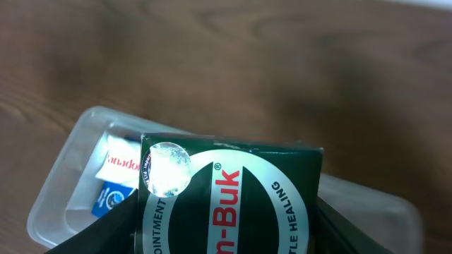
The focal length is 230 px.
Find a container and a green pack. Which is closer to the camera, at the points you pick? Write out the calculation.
Container: pixel (383, 215), depth ≈ 20.3 cm
Green pack: pixel (228, 190), depth ≈ 7.4 cm
Comparison: 7.4 < 20.3
Answer: green pack
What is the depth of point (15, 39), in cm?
39.7
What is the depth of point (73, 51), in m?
0.379
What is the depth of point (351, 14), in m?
0.355
